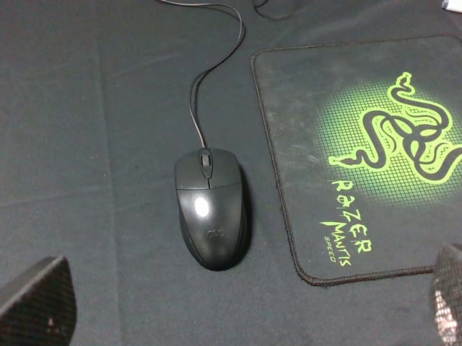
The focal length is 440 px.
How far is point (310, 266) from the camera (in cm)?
36.0
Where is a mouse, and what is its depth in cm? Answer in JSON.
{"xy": [207, 172], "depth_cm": 37.3}
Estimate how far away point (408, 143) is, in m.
0.42
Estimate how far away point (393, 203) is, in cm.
39.0
